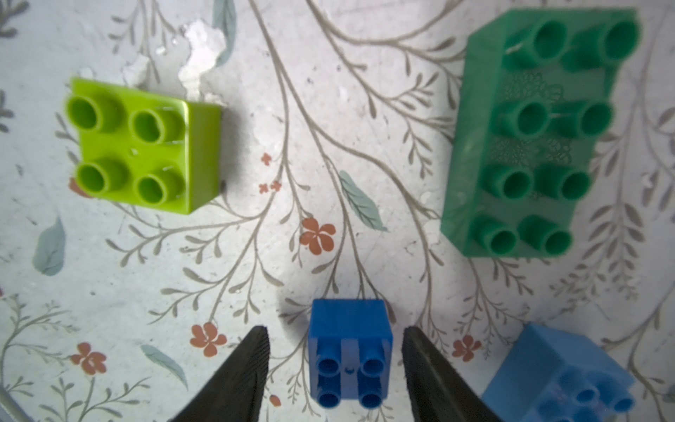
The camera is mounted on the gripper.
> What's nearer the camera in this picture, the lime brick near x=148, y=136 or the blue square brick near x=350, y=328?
The lime brick
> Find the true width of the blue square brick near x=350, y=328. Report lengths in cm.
Roughly 3 cm
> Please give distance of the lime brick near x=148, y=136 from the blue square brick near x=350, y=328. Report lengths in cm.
Roughly 9 cm
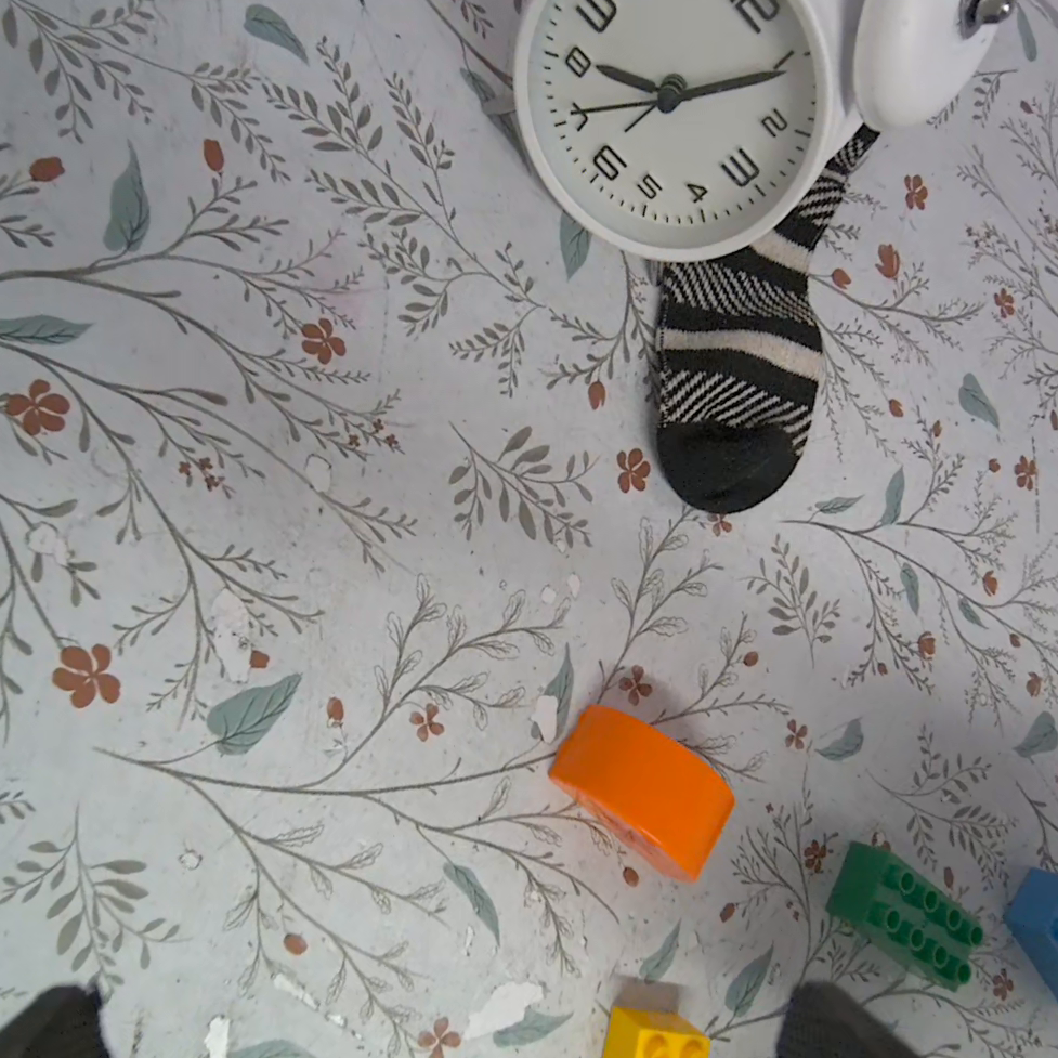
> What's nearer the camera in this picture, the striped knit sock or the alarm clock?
The alarm clock
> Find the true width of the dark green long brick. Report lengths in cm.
Roughly 3 cm
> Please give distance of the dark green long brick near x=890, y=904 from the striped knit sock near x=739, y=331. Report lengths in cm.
Roughly 23 cm
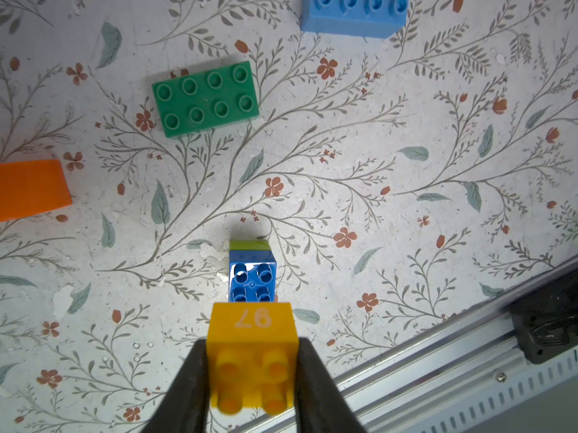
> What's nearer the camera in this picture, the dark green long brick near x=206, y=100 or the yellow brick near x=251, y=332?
The yellow brick
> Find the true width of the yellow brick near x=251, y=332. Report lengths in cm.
Roughly 3 cm
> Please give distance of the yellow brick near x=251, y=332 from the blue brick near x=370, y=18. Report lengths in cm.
Roughly 18 cm
